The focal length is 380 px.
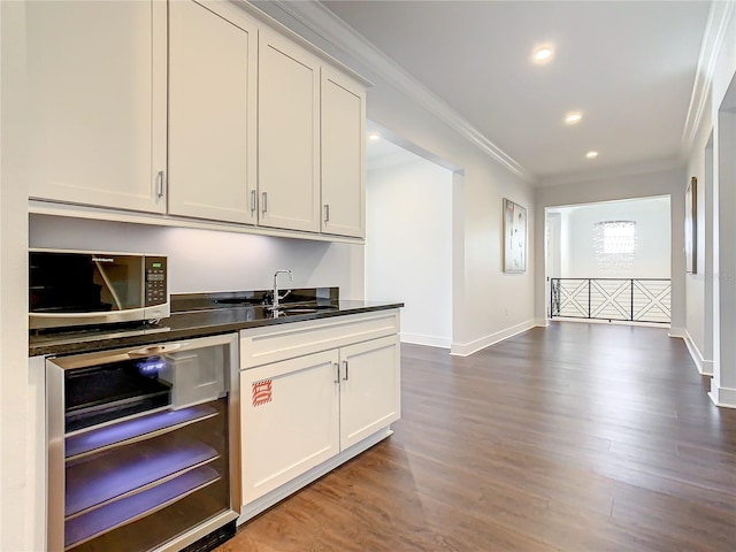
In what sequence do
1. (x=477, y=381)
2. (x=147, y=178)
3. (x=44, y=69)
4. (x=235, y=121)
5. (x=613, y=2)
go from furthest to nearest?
(x=477, y=381) > (x=613, y=2) > (x=235, y=121) > (x=147, y=178) > (x=44, y=69)

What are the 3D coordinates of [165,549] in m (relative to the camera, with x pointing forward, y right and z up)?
(1.39, -0.74, -1.00)

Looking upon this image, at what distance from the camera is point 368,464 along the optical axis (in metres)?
2.20

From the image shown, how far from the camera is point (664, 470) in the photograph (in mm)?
2100

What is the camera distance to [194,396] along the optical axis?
4.91 ft

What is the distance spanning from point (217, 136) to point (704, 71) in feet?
13.7

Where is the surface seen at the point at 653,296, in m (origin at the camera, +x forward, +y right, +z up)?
(10.37, 7.78, -0.55)

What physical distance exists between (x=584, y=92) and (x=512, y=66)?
41.4 inches

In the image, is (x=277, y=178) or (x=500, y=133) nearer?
(x=277, y=178)

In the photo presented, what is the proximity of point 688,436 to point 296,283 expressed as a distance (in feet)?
9.24

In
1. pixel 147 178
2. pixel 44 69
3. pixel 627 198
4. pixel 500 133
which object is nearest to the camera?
pixel 44 69

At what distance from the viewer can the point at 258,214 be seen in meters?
2.01

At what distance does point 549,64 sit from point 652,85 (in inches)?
49.7

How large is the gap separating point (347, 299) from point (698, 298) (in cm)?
452

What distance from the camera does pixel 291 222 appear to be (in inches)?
86.1

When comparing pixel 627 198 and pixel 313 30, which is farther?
pixel 627 198

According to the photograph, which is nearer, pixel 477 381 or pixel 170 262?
pixel 170 262

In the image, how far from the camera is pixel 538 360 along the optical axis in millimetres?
4676

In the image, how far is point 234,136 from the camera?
1875 millimetres

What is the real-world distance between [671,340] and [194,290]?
699 cm

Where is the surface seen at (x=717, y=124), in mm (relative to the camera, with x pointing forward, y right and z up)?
(3129, 2869, 1243)

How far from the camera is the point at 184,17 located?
1.67m

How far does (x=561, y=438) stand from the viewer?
2504 mm
